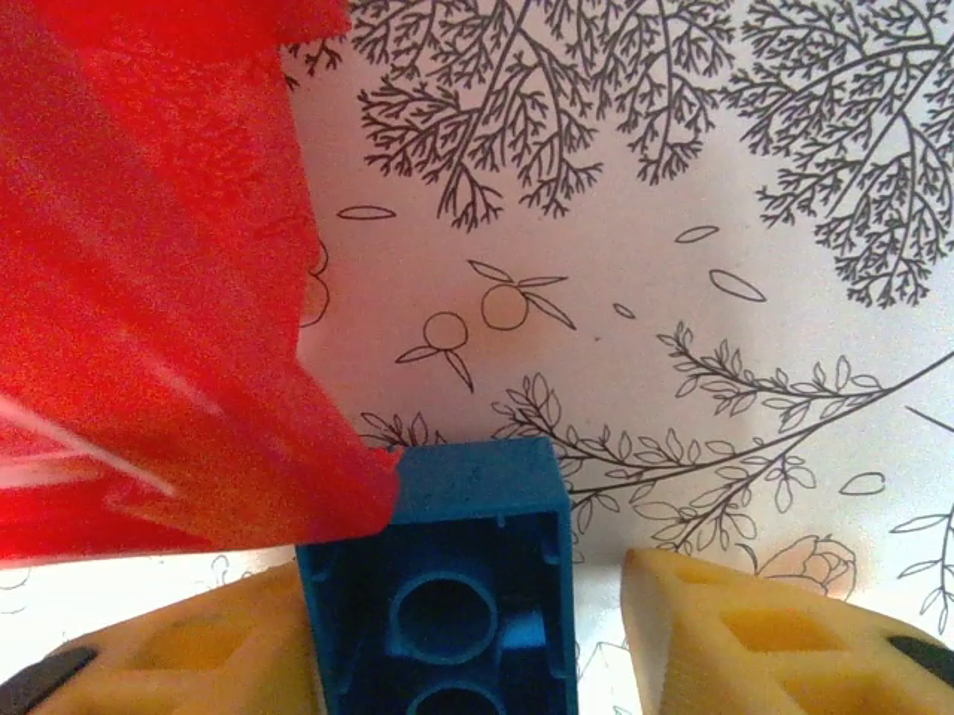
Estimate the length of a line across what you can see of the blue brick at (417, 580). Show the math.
Physical size: about 3.1 cm
Endpoints: (302, 585), (570, 575)
Size in pixels = sqrt((570 - 302)^2 + (585 - 575)^2) = 268 px
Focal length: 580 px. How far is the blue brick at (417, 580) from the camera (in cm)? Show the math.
Depth = focal length * physical size / size in pixels = 580 * 3.1 / 268 = 6.7 cm
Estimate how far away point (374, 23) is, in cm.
7.4
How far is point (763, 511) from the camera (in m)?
0.091
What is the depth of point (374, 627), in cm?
7.9
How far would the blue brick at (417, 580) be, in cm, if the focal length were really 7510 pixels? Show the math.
Depth = focal length * physical size / size in pixels = 7510 * 3.1 / 268 = 86.9 cm
